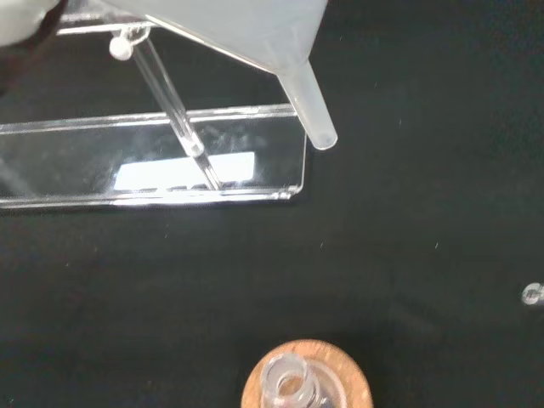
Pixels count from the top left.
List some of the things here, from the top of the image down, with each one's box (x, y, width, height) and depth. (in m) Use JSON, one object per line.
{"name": "clear acrylic stand", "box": [0, 0, 306, 208], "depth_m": 0.470}
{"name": "clear glass tube", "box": [133, 38, 88, 152], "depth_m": 0.361}
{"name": "round cork ring", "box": [241, 340, 132, 68], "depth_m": 0.306}
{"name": "clear glass tube", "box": [261, 354, 86, 54], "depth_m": 0.268}

